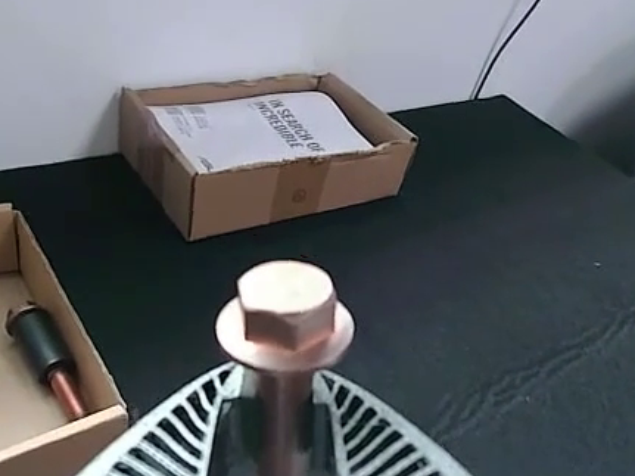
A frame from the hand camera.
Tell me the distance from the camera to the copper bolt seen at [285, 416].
4.6 in.
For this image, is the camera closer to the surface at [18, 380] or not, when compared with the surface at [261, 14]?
Yes.
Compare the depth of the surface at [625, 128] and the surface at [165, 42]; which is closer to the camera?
The surface at [165, 42].
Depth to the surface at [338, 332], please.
4.4 in.
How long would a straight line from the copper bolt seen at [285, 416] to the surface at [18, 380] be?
11.0 in.
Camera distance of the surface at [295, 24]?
21.3 in.
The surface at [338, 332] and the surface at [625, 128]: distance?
38.5 in.
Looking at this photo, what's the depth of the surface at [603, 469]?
14.4 in.
